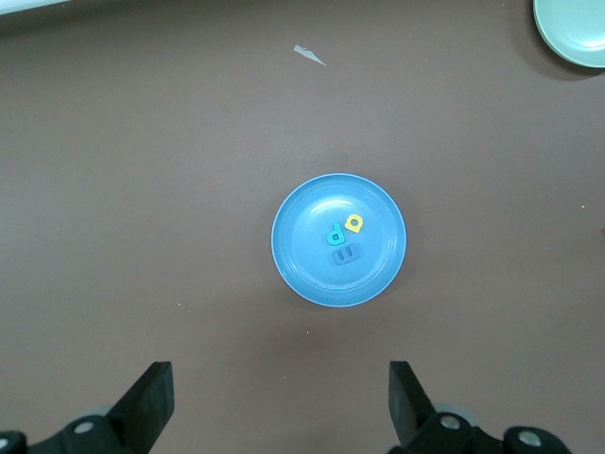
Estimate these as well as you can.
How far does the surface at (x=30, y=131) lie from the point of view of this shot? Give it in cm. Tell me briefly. The camera depth at the surface at (x=30, y=131) is 55.5 centimeters.
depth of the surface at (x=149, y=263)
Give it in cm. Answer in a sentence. Seen from the camera, the surface at (x=149, y=263) lies at a depth of 56.7 centimeters.
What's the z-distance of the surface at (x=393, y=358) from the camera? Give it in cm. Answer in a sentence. The distance between the lens and the surface at (x=393, y=358) is 57.2 centimeters.
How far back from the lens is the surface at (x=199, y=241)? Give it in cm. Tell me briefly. The camera depth at the surface at (x=199, y=241) is 56.4 centimeters.
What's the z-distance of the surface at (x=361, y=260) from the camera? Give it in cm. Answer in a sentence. The estimated depth of the surface at (x=361, y=260) from the camera is 55.4 centimeters.
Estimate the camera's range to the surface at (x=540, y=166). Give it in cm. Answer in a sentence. From the viewpoint of this photo, the surface at (x=540, y=166) is 55.1 centimeters away.
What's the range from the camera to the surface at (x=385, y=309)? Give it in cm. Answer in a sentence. The surface at (x=385, y=309) appears at a camera distance of 56.7 centimeters.
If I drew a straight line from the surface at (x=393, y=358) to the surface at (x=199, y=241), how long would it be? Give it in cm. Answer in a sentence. The distance of the surface at (x=393, y=358) from the surface at (x=199, y=241) is about 35.3 centimeters.
